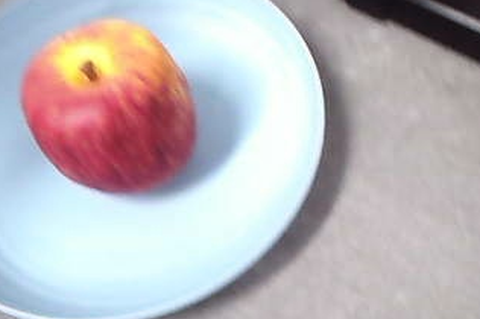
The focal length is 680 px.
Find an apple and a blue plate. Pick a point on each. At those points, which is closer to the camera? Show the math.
Apple: at (105, 99), depth ≈ 27.0 cm
Blue plate: at (52, 251), depth ≈ 32.0 cm
Compare the depths: 27.0 < 32.0
Closer to the camera: apple
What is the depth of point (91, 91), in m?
0.270
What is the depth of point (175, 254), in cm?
31.6
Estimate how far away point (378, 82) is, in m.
0.350
